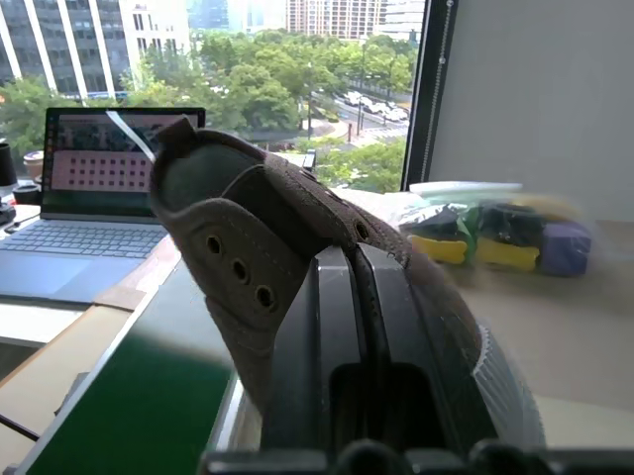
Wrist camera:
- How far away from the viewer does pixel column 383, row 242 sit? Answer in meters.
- The depth is 0.108 meters.
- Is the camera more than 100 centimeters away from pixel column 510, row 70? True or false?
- false
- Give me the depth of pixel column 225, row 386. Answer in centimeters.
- The camera is 22.1 centimeters from pixel column 225, row 386.
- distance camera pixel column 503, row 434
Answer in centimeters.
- That's 6.4 centimeters.
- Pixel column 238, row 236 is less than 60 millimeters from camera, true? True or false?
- false
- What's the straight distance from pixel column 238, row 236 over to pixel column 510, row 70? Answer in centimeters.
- Straight line: 63.4 centimeters.
